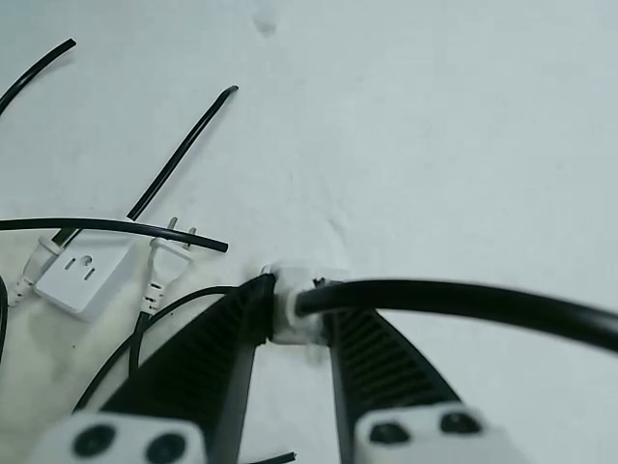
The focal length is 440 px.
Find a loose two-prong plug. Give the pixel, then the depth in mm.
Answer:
[165,262], 223 mm

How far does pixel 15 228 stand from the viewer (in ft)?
0.75

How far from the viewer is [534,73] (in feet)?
1.02

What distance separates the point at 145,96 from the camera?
11.65 inches

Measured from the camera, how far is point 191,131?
0.27 meters

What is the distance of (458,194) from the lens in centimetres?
26.3

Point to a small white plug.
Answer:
(291, 313)

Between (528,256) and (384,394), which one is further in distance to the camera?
(528,256)

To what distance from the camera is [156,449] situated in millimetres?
72

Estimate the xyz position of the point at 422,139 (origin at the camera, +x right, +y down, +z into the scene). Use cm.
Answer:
(7.6, -5.5, 28.2)

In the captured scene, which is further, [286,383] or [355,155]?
[355,155]

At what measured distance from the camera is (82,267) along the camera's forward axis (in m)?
0.22

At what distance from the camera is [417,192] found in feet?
0.86

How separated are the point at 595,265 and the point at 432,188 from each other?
0.320 feet

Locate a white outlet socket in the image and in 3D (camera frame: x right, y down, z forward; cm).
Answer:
[82, 274], at (-10.8, 2.3, 21.4)

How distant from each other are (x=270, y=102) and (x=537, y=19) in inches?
8.62

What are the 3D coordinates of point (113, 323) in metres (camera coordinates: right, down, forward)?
(-0.097, 0.050, 0.225)

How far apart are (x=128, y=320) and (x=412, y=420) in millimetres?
184

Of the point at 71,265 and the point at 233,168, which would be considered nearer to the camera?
the point at 71,265

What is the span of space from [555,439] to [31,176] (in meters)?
0.32
